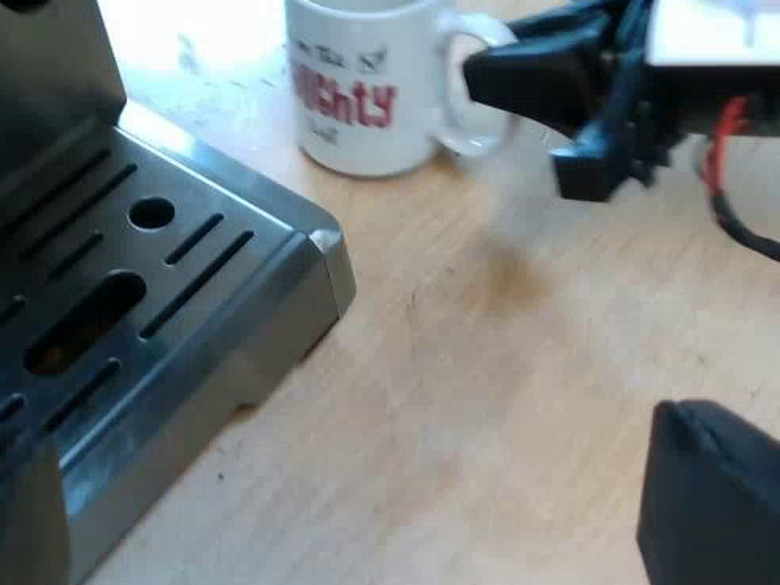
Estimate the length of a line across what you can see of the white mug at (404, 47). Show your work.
Physical size ~ 10.3 cm
Edges: (288, 55), (513, 40)
Apparent size = sqrt((513 - 288)**2 + (55 - 40)**2) = 225 px
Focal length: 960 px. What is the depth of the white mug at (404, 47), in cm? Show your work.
Depth = focal length * physical size / apparent size = 960 * 10.3 / 225 = 43.9 cm
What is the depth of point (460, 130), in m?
0.479
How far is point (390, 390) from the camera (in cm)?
41.3
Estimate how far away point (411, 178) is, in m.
0.498
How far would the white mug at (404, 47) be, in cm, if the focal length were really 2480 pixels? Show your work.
Depth = focal length * physical size / apparent size = 2480 * 10.3 / 225 = 113.5 cm
